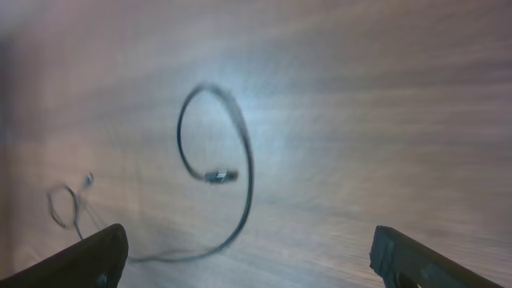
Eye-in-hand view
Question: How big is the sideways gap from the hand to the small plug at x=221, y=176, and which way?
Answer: left 0.036 m

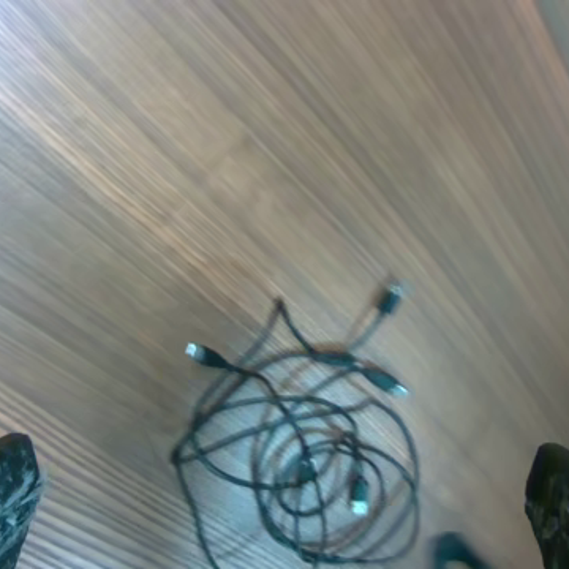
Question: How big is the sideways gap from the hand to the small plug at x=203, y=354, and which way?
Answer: left 0.062 m

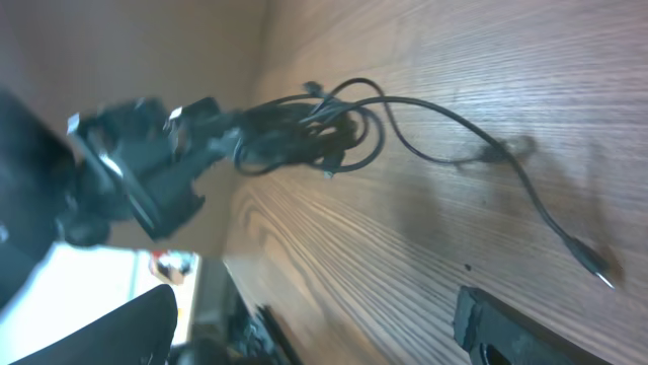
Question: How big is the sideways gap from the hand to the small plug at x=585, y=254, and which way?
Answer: right 0.148 m

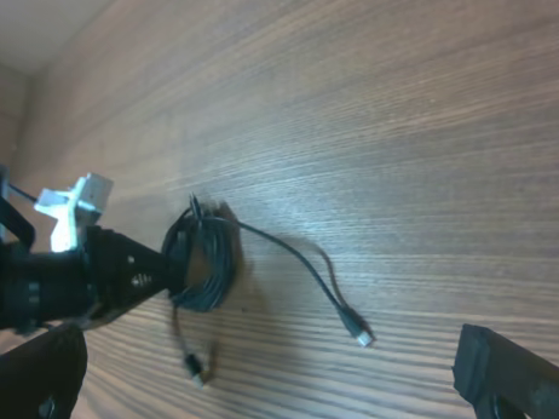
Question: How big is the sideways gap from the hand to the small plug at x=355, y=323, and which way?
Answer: right 0.052 m

